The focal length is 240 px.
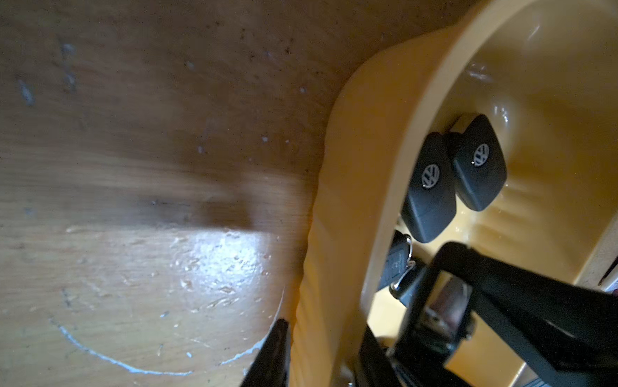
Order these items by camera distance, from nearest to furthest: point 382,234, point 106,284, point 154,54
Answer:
point 382,234 < point 154,54 < point 106,284

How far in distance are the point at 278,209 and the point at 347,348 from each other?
0.222 feet

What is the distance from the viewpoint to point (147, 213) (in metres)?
0.098

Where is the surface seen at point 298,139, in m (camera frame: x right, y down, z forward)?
(-0.005, -0.023, 0.111)

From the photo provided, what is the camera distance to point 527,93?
5.20 inches

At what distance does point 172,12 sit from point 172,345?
0.141 metres

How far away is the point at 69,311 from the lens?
0.101 metres

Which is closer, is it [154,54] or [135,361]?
[154,54]

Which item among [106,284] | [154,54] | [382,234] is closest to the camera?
[382,234]

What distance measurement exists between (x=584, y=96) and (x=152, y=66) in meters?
0.198

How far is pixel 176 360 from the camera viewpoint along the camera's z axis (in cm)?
13.0

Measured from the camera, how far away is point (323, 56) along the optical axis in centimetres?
10.2

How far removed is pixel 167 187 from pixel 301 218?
0.063 m

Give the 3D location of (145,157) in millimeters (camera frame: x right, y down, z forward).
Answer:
(-62, -13, 91)

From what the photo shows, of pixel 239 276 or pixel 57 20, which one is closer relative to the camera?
pixel 57 20

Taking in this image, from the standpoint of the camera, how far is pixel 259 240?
12.2 cm

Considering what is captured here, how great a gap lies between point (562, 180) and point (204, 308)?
21.9cm

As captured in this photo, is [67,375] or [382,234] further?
[67,375]

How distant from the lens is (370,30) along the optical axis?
10.5 cm

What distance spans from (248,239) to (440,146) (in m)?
0.112

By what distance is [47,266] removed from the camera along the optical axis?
0.092m

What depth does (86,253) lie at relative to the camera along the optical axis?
96 millimetres

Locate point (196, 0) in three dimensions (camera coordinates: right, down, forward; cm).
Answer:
(-3.8, -6.1, 8.1)
